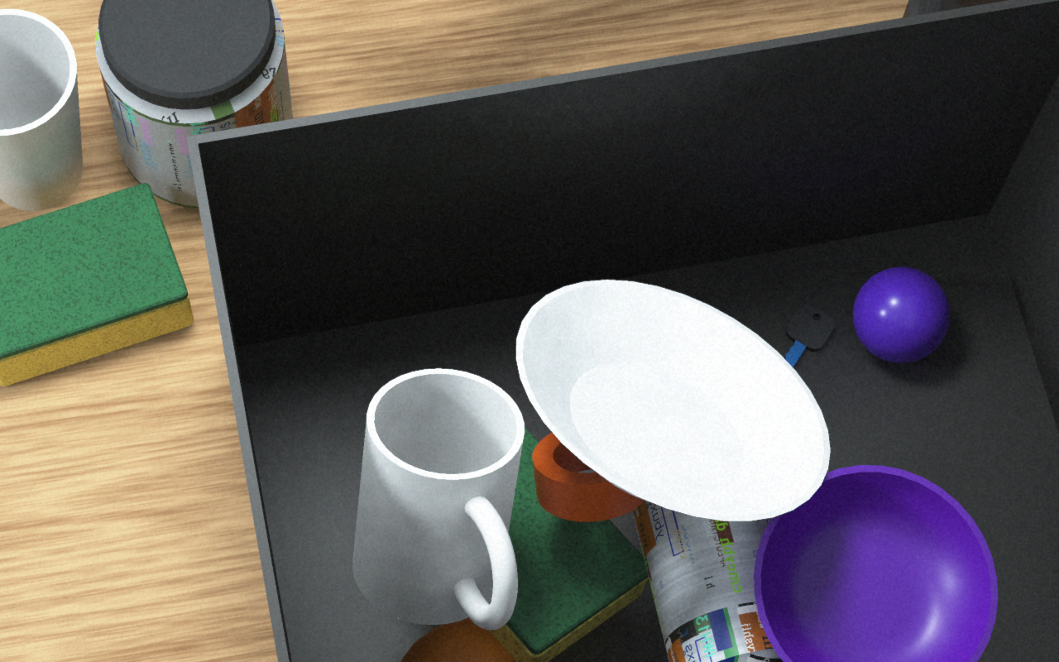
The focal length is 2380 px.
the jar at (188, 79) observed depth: 111 cm
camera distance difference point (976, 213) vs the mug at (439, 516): 26 cm
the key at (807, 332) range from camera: 119 cm
